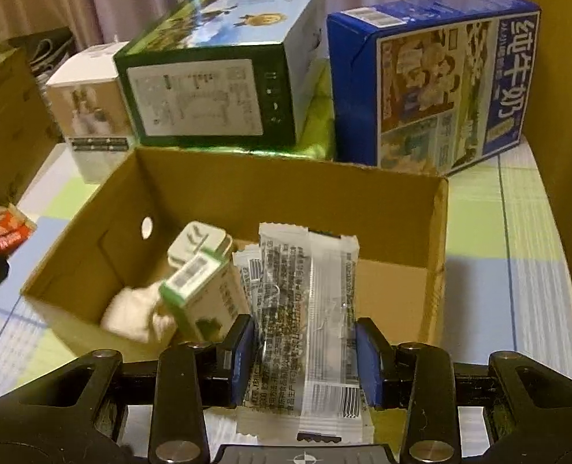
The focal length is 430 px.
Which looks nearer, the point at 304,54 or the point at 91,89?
the point at 304,54

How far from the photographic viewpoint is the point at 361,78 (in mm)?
432

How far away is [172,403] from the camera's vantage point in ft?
0.235

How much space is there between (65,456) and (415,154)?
509mm

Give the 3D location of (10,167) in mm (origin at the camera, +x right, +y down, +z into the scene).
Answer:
(-882, -199, 1167)

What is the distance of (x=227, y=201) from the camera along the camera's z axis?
47.9 cm

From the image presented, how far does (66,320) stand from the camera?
31.8 centimetres

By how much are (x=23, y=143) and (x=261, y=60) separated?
119.8 cm

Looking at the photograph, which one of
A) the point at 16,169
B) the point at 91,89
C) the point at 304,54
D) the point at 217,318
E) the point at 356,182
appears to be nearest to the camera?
the point at 217,318

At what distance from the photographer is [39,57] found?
4.289 ft

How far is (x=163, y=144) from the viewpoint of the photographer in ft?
1.682

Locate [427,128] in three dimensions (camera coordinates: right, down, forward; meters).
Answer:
(0.168, -0.123, 0.488)

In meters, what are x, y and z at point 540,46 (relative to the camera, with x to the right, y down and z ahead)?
(0.379, -0.278, 0.524)

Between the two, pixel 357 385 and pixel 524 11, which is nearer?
pixel 357 385

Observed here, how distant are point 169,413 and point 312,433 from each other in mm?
71

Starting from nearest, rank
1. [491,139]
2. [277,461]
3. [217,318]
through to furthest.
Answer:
[277,461] < [217,318] < [491,139]

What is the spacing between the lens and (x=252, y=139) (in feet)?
1.578

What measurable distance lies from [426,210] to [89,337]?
32.4 centimetres

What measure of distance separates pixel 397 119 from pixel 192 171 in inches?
9.15

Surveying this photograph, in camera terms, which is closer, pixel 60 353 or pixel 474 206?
pixel 60 353

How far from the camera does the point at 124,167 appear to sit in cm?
45.0

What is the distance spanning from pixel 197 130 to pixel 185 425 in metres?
0.456

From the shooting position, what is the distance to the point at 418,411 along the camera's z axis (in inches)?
2.68
